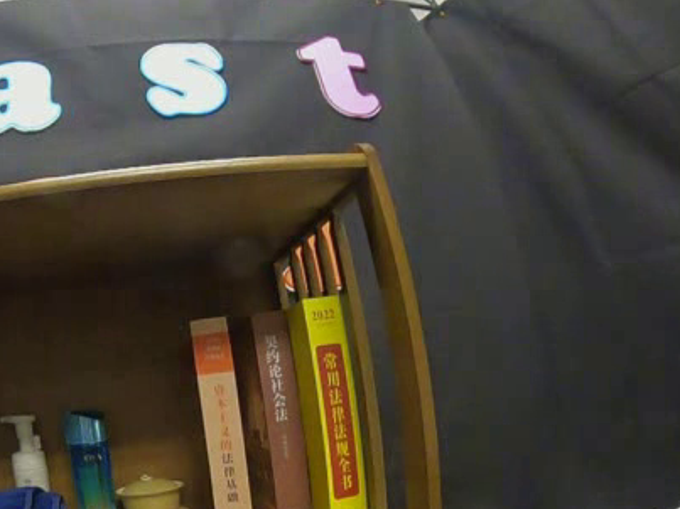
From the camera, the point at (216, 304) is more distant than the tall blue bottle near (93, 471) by 19 cm.
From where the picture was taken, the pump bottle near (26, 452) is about 56 cm away.
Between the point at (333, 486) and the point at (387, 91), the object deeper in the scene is the point at (387, 91).
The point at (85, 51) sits 135 cm from the camera.
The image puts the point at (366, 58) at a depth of 171 cm.
